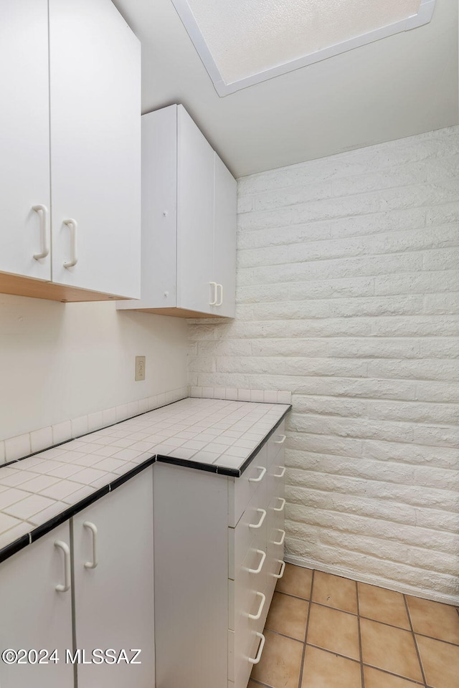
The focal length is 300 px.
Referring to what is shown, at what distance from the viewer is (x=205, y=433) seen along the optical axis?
1.25 meters

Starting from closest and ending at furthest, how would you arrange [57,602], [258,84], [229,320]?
1. [57,602]
2. [258,84]
3. [229,320]

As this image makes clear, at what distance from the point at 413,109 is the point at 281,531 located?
2.17 metres

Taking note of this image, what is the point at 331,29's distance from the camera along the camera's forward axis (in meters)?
1.04

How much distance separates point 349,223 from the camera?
1675 mm

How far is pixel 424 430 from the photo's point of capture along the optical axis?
154cm

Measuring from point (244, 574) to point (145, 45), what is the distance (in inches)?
75.3

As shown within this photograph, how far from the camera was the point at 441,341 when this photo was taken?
1.50 m

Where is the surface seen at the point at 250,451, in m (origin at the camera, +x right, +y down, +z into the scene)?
(0.07, 0.38, 1.05)

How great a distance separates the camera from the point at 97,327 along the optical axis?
132cm

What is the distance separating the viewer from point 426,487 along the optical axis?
5.05ft

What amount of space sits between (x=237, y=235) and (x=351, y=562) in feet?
6.74

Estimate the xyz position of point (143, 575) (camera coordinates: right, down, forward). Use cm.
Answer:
(-30, 79, 102)

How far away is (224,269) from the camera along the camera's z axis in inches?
69.1

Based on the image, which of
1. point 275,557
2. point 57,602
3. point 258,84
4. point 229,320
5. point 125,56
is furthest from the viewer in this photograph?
point 229,320

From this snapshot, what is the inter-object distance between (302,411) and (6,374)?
1448 mm

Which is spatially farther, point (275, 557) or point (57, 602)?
point (275, 557)

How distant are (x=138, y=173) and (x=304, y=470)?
1.72 metres

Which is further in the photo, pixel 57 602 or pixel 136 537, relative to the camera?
pixel 136 537

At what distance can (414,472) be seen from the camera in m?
1.55

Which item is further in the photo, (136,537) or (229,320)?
(229,320)

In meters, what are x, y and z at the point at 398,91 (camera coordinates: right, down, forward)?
(0.73, -1.09, 1.28)

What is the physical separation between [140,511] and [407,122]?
207cm
